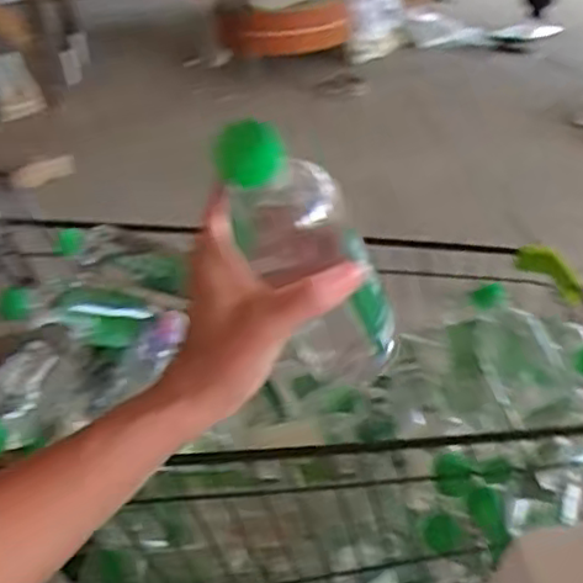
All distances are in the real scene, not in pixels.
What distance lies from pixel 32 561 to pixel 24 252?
1.838 feet

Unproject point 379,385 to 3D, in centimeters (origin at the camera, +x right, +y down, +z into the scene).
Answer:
(9.4, 10.0, 82.8)

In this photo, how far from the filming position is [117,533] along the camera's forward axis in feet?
1.912

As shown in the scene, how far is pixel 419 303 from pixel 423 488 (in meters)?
0.280

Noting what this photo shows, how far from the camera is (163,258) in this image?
849mm

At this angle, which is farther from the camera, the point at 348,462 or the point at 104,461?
the point at 348,462

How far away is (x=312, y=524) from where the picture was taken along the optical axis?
2.254 feet

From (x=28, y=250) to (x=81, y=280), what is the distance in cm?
10.9

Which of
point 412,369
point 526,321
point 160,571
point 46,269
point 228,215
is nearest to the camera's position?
point 228,215

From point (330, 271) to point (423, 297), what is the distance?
21.36 inches

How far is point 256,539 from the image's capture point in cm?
64.7

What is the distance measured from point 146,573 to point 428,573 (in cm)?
25.5

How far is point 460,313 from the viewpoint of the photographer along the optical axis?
2.794ft

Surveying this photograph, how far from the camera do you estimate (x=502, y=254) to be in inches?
34.46

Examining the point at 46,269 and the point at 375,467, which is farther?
the point at 46,269

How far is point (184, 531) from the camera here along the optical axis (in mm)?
629

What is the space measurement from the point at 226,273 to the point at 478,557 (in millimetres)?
462

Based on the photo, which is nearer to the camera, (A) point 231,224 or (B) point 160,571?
(A) point 231,224

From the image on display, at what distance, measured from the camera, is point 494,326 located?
2.501 ft

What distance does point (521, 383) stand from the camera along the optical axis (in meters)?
0.779

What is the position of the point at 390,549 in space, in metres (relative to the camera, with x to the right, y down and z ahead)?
(0.093, 0.242, 0.732)

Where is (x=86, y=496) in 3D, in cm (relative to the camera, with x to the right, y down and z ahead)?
(-11.3, 11.3, 43.2)

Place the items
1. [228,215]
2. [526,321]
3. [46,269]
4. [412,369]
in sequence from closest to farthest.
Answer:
[228,215] → [526,321] → [412,369] → [46,269]
